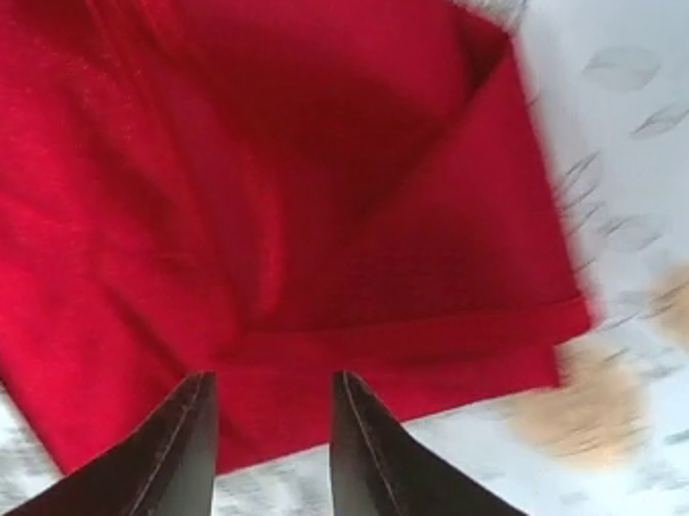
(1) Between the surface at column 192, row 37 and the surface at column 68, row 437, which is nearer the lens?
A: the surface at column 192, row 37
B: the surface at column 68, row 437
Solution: A
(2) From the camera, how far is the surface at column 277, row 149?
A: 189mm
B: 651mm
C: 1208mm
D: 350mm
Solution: A
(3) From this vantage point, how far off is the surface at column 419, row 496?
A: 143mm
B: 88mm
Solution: B
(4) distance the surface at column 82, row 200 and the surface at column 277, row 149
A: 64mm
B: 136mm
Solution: A
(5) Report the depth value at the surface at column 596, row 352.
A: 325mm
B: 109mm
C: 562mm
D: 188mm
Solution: D
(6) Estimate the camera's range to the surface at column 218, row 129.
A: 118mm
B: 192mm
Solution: B
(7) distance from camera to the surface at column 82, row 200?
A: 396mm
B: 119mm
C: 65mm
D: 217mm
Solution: D
